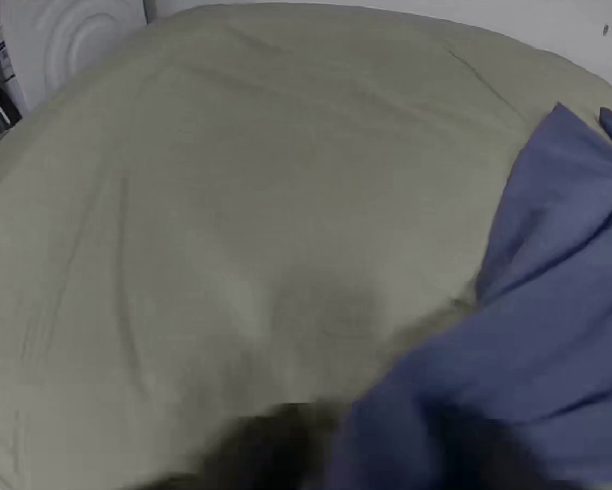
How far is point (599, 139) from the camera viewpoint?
0.22 metres

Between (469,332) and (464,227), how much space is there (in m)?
0.06

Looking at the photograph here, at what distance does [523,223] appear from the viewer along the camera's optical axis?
0.16 m

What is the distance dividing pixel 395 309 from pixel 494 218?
0.09m

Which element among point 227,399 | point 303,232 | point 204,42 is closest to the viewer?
point 227,399

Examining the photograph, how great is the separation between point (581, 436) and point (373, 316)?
0.456 ft

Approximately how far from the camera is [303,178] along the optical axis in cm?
19.2

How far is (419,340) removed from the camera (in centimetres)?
12.6

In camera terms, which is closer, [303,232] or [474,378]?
[474,378]

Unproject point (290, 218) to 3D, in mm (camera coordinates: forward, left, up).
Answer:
(173, 9, 15)

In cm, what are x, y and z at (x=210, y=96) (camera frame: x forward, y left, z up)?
(28.3, 10.1, 14.9)

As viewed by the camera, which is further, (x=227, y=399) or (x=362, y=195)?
(x=362, y=195)

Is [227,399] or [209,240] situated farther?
[209,240]

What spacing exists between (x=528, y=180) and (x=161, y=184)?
26.4 cm

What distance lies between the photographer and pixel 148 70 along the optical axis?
0.39m

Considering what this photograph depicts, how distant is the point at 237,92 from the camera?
28.3cm

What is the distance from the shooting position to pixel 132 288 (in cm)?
15.5

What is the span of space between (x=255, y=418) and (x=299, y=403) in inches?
0.80

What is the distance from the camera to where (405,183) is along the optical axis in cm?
18.6

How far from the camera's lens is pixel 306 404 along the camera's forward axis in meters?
0.11

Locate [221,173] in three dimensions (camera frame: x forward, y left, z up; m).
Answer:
(0.202, 0.058, 0.048)

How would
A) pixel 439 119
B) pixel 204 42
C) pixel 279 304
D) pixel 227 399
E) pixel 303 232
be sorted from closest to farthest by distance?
pixel 227 399 → pixel 279 304 → pixel 303 232 → pixel 439 119 → pixel 204 42

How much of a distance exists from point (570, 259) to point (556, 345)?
0.190 feet
